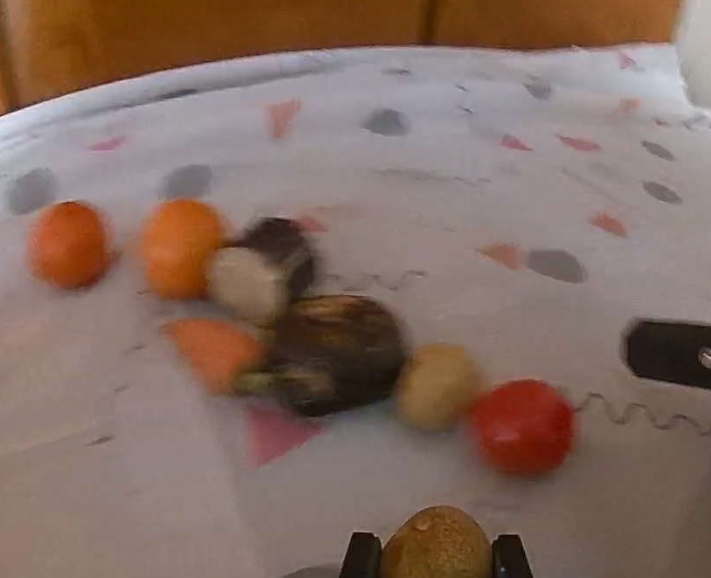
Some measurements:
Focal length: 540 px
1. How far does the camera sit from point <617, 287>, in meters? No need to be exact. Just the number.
0.23
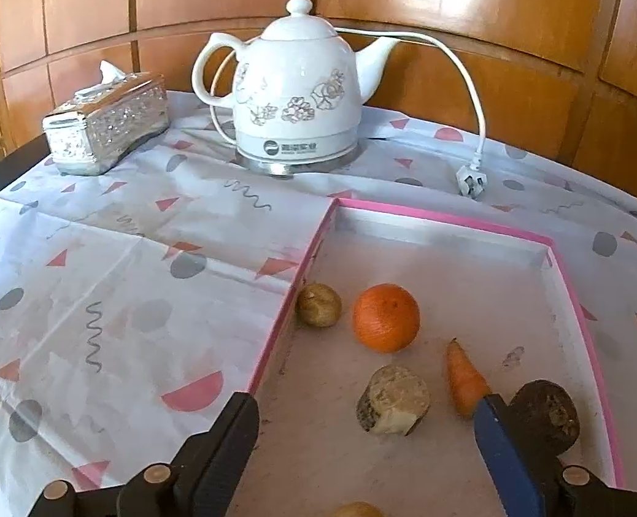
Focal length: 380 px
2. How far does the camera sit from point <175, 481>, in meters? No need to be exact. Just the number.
0.07
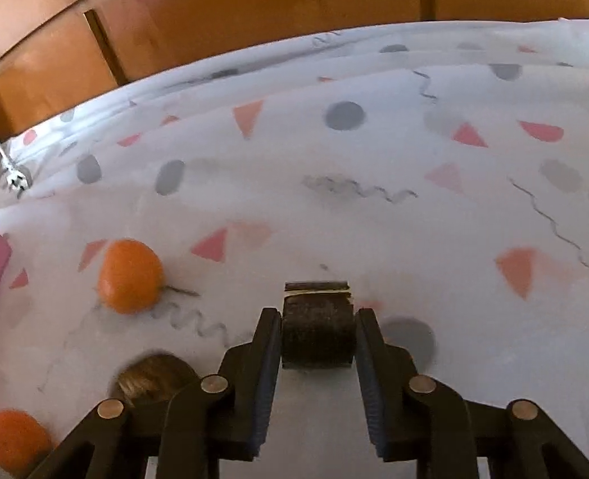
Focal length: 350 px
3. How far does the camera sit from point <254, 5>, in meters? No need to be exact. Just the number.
0.31
